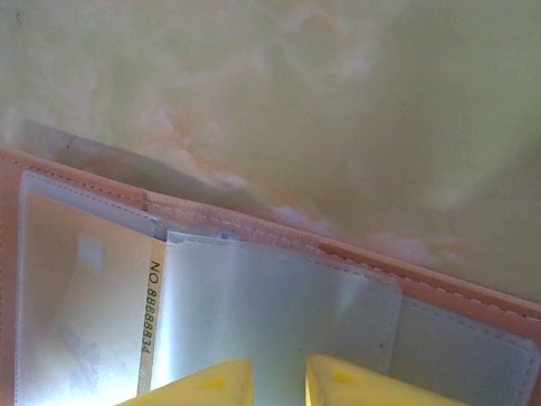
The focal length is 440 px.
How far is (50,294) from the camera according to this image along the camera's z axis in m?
0.12

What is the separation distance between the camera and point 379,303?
8.6 cm

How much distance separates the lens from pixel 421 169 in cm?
8.2

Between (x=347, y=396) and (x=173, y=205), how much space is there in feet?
0.19

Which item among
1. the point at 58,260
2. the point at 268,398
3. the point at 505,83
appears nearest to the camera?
the point at 505,83

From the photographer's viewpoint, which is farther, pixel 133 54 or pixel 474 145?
pixel 133 54

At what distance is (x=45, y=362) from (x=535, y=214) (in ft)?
0.44

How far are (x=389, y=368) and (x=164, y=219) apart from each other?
59 millimetres

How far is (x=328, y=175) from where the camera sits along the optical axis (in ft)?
0.30

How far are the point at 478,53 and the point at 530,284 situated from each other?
42 millimetres

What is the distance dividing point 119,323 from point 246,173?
5.1 cm

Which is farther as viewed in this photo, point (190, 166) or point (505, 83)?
point (190, 166)

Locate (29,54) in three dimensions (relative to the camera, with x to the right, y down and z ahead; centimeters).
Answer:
(-7.4, -4.5, 13.2)

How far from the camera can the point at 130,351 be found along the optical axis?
0.11m

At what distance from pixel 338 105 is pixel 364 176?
15 mm

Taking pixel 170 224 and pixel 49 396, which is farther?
pixel 49 396

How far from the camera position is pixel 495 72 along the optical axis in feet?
0.24

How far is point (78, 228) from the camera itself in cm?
11.3

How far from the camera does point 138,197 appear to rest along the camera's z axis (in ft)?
0.35

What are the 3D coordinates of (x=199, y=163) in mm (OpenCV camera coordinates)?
(-17, -10, 107)

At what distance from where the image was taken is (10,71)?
0.14 metres

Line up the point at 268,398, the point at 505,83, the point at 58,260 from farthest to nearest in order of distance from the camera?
1. the point at 58,260
2. the point at 268,398
3. the point at 505,83

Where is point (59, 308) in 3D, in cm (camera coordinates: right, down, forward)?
(-5.9, 3.0, 12.1)
